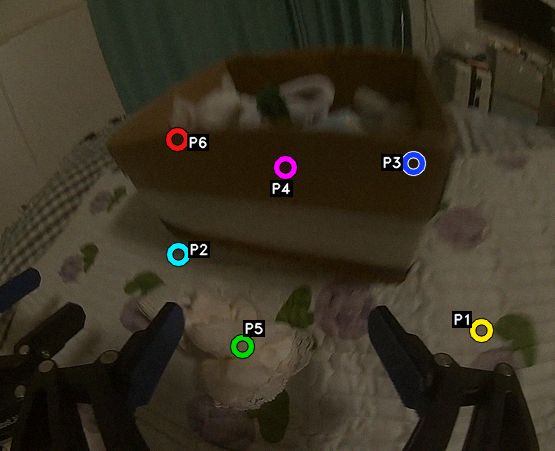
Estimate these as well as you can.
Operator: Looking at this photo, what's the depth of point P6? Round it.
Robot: approx. 5 in
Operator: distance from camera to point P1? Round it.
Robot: approx. 4 in
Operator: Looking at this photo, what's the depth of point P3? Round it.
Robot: approx. 3 in
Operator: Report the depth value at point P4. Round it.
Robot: approx. 4 in
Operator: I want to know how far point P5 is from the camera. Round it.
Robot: approx. 5 in
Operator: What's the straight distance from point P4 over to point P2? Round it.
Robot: approx. 6 in
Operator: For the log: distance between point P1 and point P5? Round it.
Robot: approx. 6 in
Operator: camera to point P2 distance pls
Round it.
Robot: approx. 9 in
